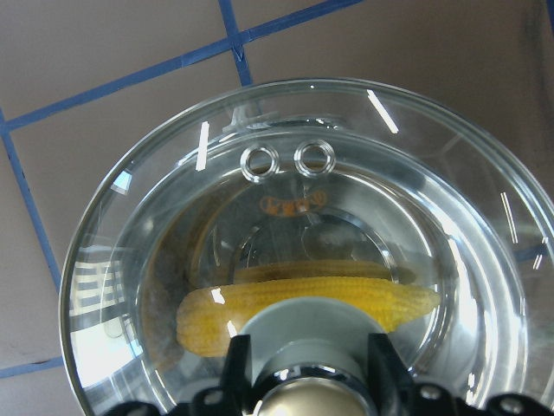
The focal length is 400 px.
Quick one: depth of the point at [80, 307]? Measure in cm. It's 23.2 centimeters away.
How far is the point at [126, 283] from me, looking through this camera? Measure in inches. Its depth is about 9.8 inches.
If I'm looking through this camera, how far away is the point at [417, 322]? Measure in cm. Looks like 27.6 centimeters.
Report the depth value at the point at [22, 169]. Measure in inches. Depth: 15.3 inches.
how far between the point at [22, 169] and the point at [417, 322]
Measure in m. Roughly 0.383 meters in a straight line.
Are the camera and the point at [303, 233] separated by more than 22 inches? No.
